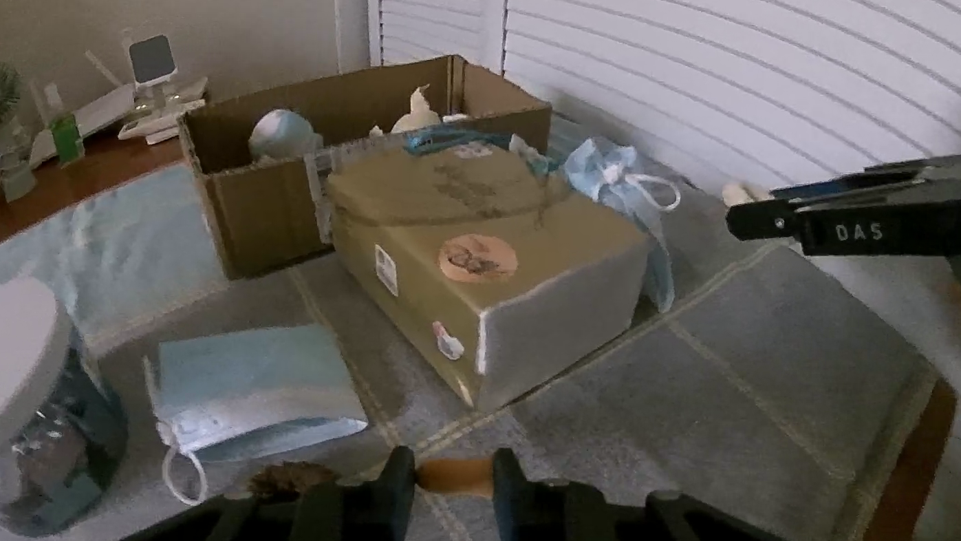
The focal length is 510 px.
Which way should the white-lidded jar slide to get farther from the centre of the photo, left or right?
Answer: left
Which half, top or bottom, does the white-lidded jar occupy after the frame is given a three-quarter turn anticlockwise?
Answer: top
